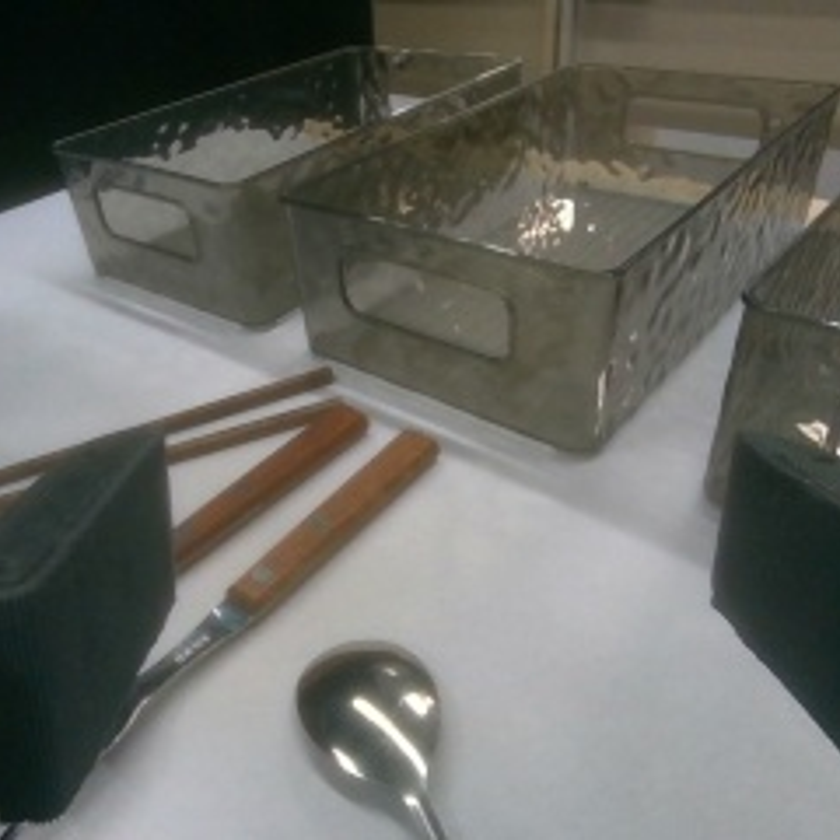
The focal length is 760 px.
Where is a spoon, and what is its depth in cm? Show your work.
Pixel: (369, 719)
Opposite edges: (314, 742), (436, 739)
Size in the image = √((436 - 314)² + (742 - 739)²) = 122 px
Real size ≈ 3.2 cm
Depth = focal length × real size / size in the image = 760 × 3.2 / 122 = 19.9 cm
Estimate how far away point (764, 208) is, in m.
0.345
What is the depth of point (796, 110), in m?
0.405
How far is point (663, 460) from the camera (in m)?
0.281
